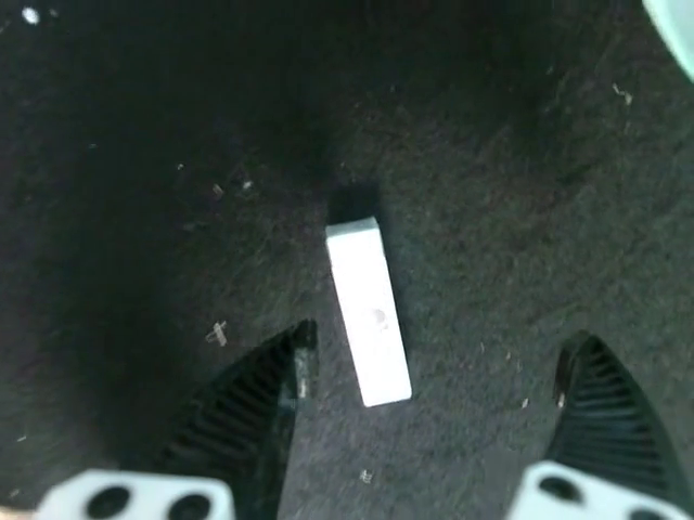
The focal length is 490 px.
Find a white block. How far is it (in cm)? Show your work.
Position in the image: (369, 312)
Edge pixels: (350, 222), (386, 403)
Apparent size = √((386 − 350)² + (403 − 222)²) = 185 px
Real size ≈ 6.7 cm
Depth = focal length × real size / apparent size = 490 × 6.7 / 185 = 17.7 cm
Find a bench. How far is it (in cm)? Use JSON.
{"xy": [131, 163], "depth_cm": 15.8}
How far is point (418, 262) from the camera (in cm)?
17.5
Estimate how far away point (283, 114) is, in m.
0.157
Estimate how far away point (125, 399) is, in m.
0.181
